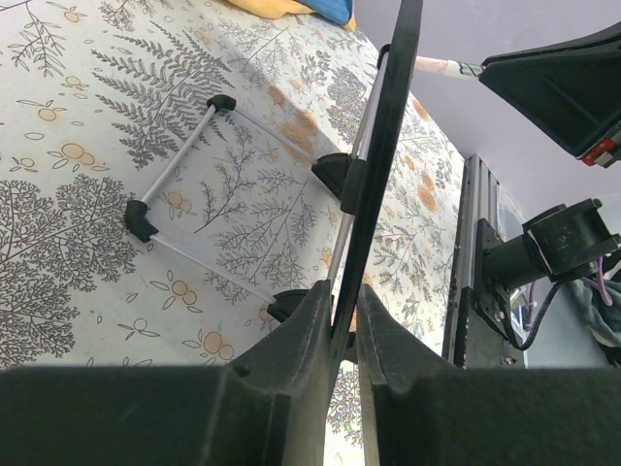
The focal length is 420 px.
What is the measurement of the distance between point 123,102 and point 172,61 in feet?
0.228

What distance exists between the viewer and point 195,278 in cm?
25.7

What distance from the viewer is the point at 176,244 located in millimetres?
259

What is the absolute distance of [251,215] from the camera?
312mm

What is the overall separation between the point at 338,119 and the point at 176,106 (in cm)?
20.6

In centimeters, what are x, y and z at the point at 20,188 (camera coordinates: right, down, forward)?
(-14.0, -2.1, 21.7)

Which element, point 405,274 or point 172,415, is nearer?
point 172,415

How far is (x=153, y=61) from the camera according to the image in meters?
0.319

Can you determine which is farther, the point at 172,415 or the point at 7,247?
the point at 7,247

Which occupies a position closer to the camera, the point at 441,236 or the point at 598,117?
the point at 598,117

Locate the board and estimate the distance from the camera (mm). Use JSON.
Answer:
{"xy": [386, 126], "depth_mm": 91}

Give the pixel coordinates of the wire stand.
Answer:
[140,218]

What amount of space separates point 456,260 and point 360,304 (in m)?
0.429

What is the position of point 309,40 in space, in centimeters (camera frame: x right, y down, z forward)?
(0.0, -23.6, 51.4)

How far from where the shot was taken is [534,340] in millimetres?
559

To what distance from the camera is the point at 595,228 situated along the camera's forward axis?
1.452 ft

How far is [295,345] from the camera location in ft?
0.289

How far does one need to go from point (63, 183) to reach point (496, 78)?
258mm

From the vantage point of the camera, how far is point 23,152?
22.6 centimetres
